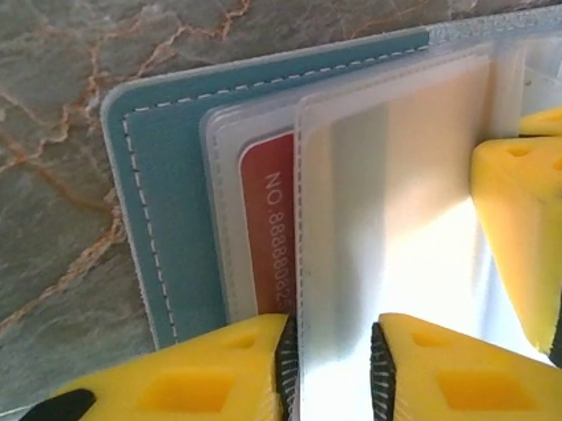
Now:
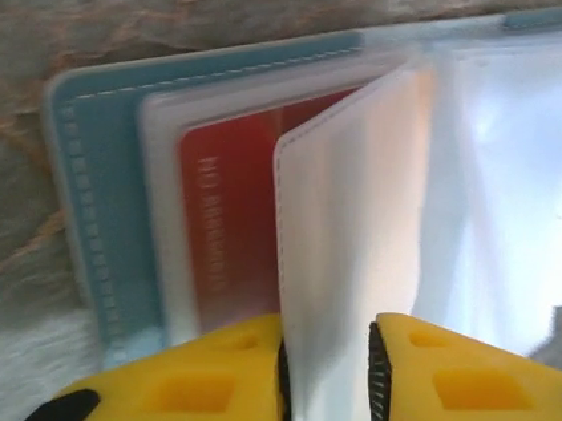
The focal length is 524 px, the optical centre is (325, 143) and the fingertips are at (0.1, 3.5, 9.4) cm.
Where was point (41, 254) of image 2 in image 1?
[70, 294]
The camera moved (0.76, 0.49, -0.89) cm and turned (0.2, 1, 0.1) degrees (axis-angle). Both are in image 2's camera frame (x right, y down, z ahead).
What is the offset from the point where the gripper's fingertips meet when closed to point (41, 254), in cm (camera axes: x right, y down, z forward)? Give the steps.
Same point in image 1: (70, 294)
Lens distortion: small
With the camera's turn undone = (70, 294) rotated by (-0.2, -1, -0.1) degrees = (59, 298)
Shift in y = 298 - 254 = 44 px
Pixels from centre = 298 - 143 = 155 px
Depth = (focal length × move down - pixels from centre × move ahead) / shift = (524 × 0.49 - 155 × (-0.89)) / 44 = (256.76 - (-137.95)) / 44 = 394.71 / 44 = 9.0 cm
Right of the camera = (x - centre x) × depth / focal length = (41 - 325) × 9.0 / 524 = -4.9 cm
Down from the camera = (y - centre y) × depth / focal length = (254 - 143) × 9.0 / 524 = 1.9 cm
Offset = (right, down, depth) - fingertips = (-4.9, 1.9, 9.0) - (0.1, 3.5, 9.4) = (-5.0, -1.6, -0.4) cm
Between the fingers? maybe
